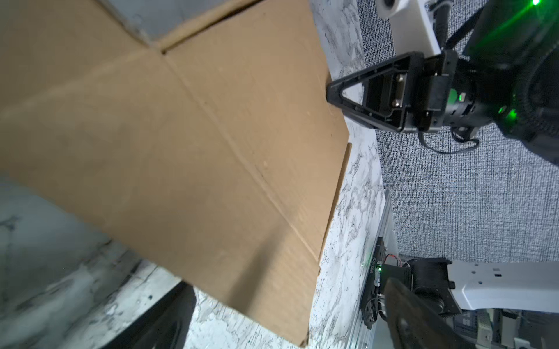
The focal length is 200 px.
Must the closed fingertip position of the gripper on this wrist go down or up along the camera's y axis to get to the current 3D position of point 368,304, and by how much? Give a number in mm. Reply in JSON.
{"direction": "down", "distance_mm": 181}

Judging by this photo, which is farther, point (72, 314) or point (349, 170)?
point (349, 170)

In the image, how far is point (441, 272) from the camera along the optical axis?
0.354 meters

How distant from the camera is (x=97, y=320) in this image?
0.086 meters

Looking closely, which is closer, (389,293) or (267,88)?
(389,293)

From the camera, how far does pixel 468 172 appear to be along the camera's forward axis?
1.737ft

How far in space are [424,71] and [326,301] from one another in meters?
0.270

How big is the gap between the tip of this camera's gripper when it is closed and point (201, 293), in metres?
0.068

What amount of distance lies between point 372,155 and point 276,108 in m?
0.435

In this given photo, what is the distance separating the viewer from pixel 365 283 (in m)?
0.408

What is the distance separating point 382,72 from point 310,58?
6.6cm

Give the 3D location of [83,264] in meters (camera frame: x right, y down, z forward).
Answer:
(-0.086, 0.034, 0.083)

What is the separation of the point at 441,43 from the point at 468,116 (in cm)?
8.5

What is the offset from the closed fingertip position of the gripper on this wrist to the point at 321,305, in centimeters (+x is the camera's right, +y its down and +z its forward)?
(4.6, 10.5, 15.9)

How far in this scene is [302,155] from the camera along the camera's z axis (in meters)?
0.147

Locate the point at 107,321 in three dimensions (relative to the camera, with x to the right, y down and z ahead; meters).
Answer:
(-0.081, 0.061, 0.089)

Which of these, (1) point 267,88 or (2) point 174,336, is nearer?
(2) point 174,336

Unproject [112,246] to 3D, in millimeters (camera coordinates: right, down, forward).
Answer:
(-81, 30, 91)

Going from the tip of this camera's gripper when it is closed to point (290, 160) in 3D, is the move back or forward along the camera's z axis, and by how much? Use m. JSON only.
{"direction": "forward", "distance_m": 0.039}

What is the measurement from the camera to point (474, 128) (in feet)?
0.716

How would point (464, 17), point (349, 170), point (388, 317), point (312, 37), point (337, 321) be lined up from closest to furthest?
point (388, 317), point (312, 37), point (337, 321), point (349, 170), point (464, 17)

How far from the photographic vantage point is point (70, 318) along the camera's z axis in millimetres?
80

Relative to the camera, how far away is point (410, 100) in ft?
0.574

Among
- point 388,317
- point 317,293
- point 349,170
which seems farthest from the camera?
point 349,170

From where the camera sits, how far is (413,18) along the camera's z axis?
0.510ft

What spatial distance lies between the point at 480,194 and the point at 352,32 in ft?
1.736

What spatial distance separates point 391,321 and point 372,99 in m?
0.169
